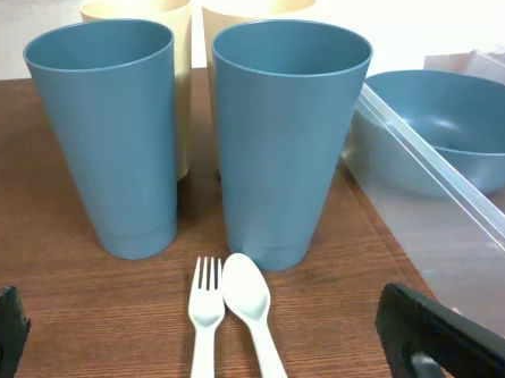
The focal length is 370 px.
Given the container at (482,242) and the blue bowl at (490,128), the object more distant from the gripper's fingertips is the blue bowl.
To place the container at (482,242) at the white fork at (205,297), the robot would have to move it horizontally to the left in the image.
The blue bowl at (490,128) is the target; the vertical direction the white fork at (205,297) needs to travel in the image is up.
